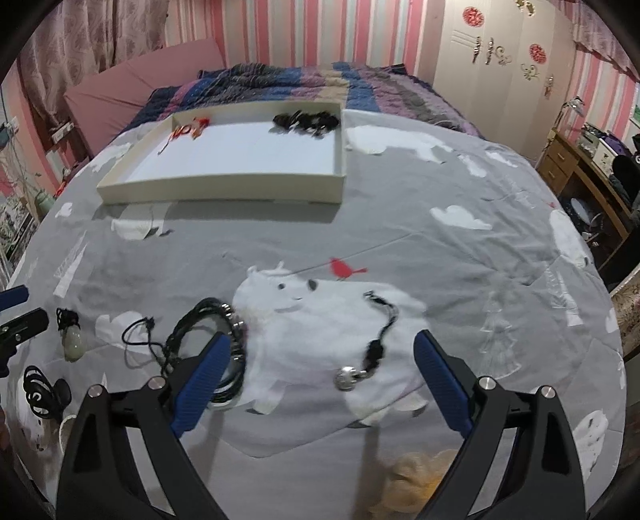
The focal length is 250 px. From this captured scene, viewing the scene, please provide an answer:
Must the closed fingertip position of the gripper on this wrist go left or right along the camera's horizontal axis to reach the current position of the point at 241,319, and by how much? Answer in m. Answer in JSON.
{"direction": "left", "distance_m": 0.058}

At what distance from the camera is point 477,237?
22.6 centimetres

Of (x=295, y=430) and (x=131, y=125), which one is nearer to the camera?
(x=295, y=430)

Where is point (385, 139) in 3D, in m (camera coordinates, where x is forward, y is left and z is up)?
(0.339, -0.101, 0.191)

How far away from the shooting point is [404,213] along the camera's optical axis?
239 millimetres

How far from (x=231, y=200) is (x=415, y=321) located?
8.25 inches

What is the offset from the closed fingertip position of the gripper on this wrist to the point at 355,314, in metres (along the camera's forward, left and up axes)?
(0.045, -0.024, -0.001)

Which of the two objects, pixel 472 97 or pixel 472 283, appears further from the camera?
pixel 472 97

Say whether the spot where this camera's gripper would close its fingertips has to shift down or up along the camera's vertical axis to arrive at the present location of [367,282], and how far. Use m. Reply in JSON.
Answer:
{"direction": "up", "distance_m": 0.021}

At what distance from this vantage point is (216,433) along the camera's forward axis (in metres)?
0.12

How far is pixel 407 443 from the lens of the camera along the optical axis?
11.9 cm

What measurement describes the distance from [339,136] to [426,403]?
0.34 m

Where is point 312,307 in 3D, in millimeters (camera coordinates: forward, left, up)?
(177, 6, -32)

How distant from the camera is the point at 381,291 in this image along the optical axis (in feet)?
0.61

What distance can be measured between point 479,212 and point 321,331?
237 mm

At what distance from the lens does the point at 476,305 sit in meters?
0.18

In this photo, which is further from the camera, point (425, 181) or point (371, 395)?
point (425, 181)

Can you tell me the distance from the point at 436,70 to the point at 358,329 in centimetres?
237.7

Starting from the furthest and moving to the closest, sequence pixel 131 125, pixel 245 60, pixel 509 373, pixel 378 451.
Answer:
1. pixel 245 60
2. pixel 131 125
3. pixel 509 373
4. pixel 378 451

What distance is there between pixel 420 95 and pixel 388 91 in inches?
9.05

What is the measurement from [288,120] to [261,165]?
0.400ft

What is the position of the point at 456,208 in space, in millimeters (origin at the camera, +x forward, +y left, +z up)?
(250, -158, 63)

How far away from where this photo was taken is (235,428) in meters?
0.12

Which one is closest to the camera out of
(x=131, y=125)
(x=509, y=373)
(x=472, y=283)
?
(x=509, y=373)

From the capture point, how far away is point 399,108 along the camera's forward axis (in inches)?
39.46

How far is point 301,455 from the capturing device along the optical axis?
0.379 ft

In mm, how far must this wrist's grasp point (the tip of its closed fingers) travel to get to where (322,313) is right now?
45
